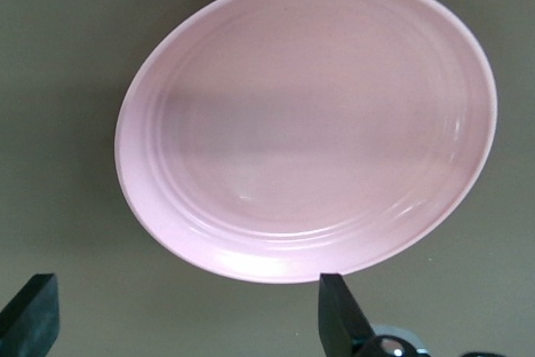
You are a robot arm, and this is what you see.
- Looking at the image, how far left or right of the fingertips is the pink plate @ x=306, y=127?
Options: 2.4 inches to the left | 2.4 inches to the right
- 2.4 inches to the right
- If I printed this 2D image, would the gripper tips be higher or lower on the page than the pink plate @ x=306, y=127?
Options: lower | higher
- lower
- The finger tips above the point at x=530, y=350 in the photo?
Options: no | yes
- yes
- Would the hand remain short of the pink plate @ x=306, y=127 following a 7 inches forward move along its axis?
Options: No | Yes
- No
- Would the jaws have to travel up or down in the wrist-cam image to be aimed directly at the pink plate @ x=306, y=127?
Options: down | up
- up
